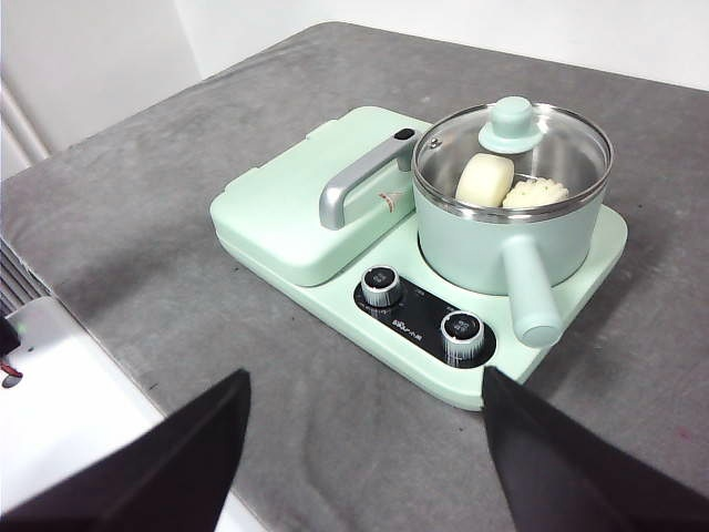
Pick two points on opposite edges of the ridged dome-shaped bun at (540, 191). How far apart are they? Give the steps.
Actual size ≈ 5.0 cm
Endpoints: (503, 200), (564, 186)
Apparent size = sqrt((564 - 503)^2 + (200 - 186)^2) = 63 px
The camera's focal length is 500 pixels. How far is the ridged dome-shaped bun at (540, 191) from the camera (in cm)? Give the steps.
Distance from the camera = focal length * actual size / apparent size = 500 * 5.0 / 63 = 39.7 cm
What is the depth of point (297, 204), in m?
0.493
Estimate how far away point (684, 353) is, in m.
0.421
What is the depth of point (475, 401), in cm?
36.6
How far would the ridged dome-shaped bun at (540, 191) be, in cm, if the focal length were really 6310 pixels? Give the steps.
Distance from the camera = focal length * actual size / apparent size = 6310 * 5.0 / 63 = 500.8 cm
